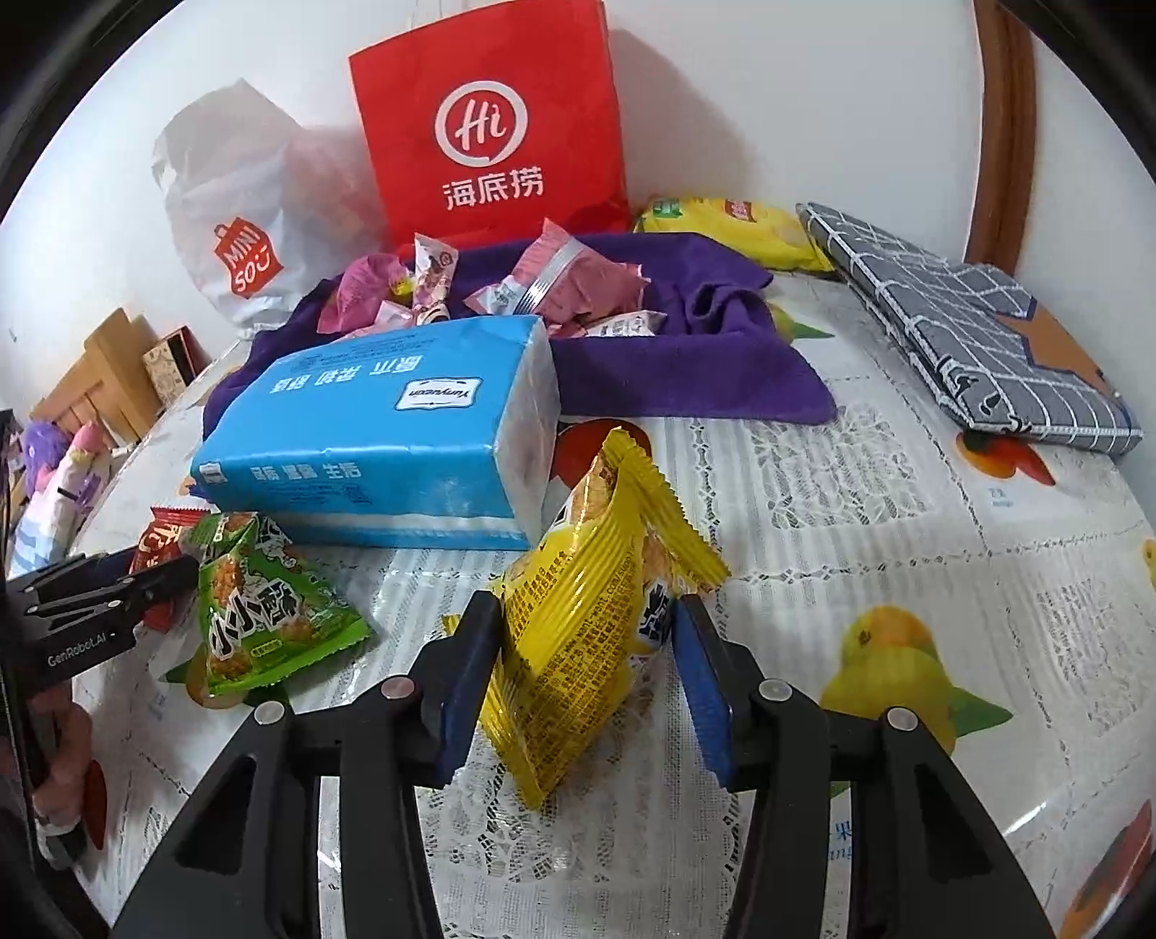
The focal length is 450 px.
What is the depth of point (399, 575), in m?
0.158
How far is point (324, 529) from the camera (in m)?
0.157
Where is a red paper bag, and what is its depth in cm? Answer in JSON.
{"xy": [479, 170], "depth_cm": 30.4}
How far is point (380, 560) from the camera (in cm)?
16.3
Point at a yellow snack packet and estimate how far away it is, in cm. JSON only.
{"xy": [587, 601], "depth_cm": 9.8}
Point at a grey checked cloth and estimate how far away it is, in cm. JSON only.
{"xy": [949, 340], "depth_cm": 18.9}
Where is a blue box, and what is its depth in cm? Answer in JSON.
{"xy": [411, 438], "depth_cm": 12.4}
